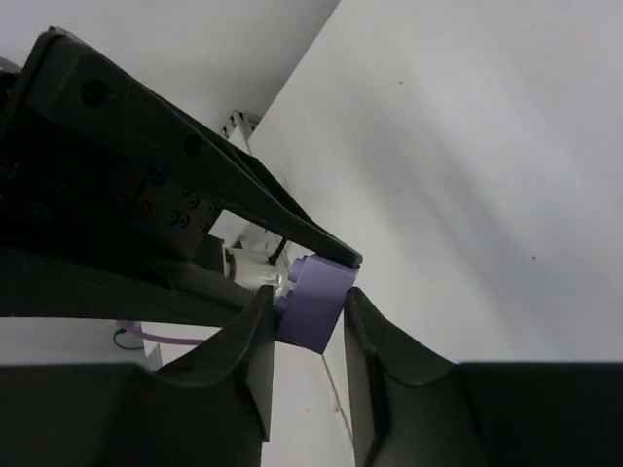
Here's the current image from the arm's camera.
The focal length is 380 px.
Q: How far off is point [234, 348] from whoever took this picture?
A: Around 3.3 in
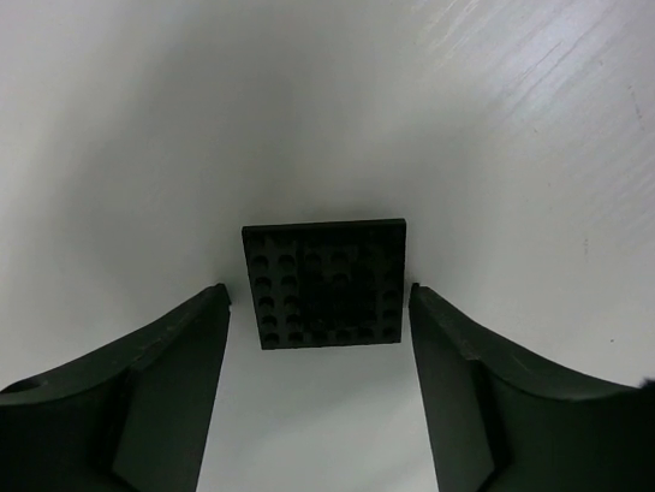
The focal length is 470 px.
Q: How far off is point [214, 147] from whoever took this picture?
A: Around 4.8 in
